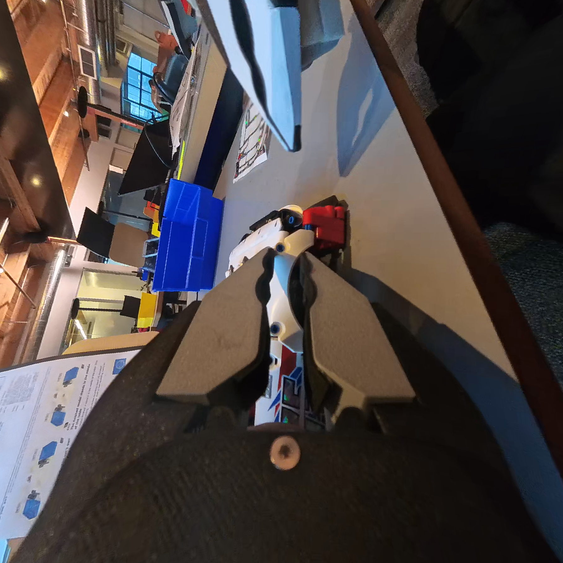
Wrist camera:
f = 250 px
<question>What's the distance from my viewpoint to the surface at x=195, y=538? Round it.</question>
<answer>The depth is 4 cm.</answer>
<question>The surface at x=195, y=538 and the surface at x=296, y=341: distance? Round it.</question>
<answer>Approximately 11 cm.</answer>
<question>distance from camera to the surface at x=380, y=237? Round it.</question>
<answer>It's 14 cm away.</answer>
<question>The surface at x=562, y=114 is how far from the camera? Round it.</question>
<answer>I'd say 15 cm.</answer>
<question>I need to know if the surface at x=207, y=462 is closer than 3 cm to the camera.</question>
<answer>no</answer>
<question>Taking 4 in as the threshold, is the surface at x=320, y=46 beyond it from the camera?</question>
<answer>yes</answer>
